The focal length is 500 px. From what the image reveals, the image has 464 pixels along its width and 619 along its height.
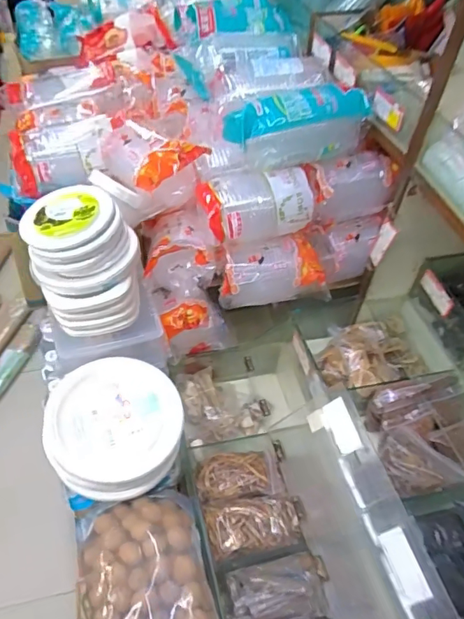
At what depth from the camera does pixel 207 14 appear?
109.2cm

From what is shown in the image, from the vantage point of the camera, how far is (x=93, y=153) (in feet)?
3.218

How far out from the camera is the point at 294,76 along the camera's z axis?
95.9 cm

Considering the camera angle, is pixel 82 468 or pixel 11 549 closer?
pixel 82 468

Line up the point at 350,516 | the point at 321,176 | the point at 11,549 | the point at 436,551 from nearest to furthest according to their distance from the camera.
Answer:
the point at 436,551 → the point at 350,516 → the point at 321,176 → the point at 11,549

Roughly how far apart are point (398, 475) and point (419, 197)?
0.454m

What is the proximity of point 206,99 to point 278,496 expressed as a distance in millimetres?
786

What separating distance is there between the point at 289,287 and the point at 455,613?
56.6 cm

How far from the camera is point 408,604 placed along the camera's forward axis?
63.8cm

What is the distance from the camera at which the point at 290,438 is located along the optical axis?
2.998ft

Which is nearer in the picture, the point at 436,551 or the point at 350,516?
the point at 436,551

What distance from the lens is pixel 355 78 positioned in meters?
0.955

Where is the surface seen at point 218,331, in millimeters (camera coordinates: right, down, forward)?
(-28, 47, 1043)

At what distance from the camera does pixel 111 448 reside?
0.771 m

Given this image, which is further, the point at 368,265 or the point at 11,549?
the point at 11,549

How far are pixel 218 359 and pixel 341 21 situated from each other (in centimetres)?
74.3

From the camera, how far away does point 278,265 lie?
91.4cm

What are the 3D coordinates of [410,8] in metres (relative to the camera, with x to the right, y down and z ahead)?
(0.365, -0.614, 1.090)

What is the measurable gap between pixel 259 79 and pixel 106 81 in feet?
1.391

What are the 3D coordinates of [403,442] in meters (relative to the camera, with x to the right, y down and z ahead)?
(0.273, 0.212, 0.790)

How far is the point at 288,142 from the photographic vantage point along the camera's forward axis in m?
0.891

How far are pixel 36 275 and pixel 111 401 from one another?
24.4 cm

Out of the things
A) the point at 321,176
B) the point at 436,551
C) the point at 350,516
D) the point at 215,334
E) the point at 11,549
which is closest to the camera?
the point at 436,551
